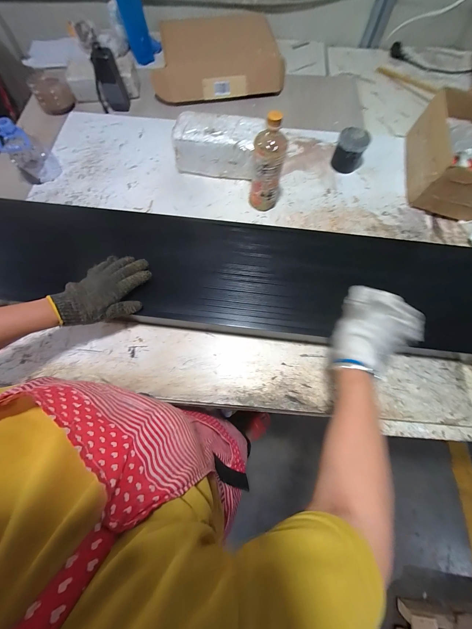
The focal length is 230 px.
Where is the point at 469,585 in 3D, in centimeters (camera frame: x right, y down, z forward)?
(107.3, 124.3, 102.6)

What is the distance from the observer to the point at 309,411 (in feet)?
1.433

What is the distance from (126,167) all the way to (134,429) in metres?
0.760

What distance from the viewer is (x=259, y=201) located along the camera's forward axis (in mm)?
577

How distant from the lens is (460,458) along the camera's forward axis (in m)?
1.207

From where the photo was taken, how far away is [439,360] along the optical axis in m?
0.467

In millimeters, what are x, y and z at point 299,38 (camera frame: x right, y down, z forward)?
(253, -1095, 874)

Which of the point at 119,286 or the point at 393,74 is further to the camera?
the point at 393,74

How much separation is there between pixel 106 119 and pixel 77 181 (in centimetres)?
29.9

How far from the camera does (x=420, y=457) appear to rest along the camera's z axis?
1.291 m

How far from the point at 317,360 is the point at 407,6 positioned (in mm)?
1323

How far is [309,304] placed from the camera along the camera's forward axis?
446 millimetres

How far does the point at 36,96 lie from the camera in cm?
76.7

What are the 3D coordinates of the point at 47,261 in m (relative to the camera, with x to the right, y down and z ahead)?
(-0.422, -0.118, 0.517)

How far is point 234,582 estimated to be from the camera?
128 mm

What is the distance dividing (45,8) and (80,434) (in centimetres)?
193.9

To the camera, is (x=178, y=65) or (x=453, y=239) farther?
(x=178, y=65)

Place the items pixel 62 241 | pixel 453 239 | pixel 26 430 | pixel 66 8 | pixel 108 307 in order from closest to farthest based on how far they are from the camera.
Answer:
pixel 26 430, pixel 108 307, pixel 62 241, pixel 453 239, pixel 66 8

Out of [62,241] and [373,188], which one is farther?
[373,188]

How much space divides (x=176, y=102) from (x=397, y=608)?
2.180m

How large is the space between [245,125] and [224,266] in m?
0.380

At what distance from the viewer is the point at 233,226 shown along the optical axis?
0.517 meters

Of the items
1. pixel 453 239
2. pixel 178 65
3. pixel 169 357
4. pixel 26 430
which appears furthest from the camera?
pixel 178 65
